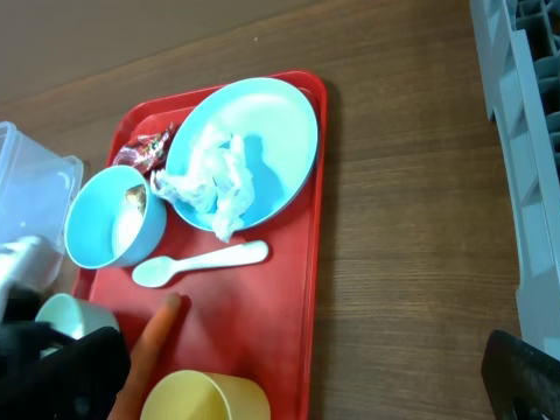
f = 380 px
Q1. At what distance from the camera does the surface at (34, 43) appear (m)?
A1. 0.569 metres

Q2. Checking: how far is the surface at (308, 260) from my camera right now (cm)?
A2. 35.4 centimetres

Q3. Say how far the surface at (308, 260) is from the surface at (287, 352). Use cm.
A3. 8.3 centimetres

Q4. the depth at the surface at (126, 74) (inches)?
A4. 23.1 inches

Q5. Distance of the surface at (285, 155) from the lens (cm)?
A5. 40.3 centimetres

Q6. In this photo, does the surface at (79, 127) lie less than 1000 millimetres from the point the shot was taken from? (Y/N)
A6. Y

